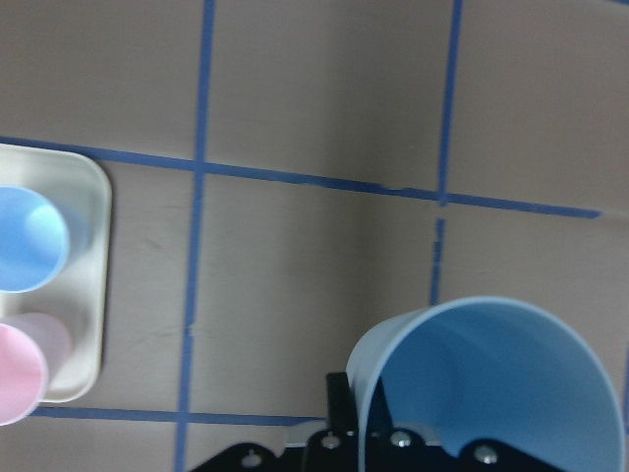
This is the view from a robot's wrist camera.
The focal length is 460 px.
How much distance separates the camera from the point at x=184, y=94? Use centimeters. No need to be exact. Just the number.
42
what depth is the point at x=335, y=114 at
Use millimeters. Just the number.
440
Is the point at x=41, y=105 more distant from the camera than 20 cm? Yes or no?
Yes.
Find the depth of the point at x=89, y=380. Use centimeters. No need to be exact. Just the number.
41
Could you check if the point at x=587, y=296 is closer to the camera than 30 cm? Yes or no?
No.
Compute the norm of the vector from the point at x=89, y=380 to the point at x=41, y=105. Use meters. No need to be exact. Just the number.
0.25
